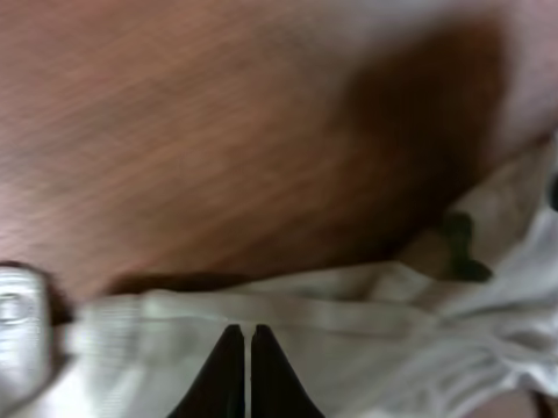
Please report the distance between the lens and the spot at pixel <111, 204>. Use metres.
approx. 0.109 m
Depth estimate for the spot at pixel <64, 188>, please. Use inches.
approx. 4.1 in
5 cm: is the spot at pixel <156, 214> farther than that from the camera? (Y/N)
Y
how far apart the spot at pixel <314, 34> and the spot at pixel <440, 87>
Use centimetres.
approx. 5.1 cm
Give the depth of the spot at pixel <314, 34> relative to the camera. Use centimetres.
approx. 12.0 cm
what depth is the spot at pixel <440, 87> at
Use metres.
approx. 0.139 m
